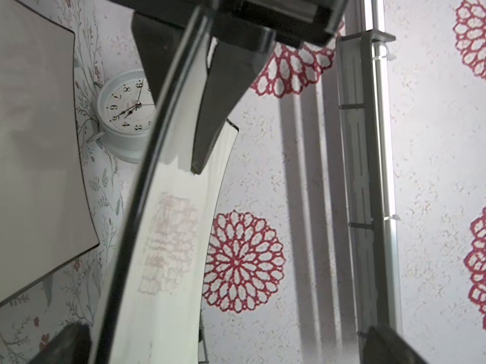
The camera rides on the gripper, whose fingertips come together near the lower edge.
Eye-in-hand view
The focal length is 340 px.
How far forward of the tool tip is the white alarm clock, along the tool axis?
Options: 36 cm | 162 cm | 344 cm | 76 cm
36 cm

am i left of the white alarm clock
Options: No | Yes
No

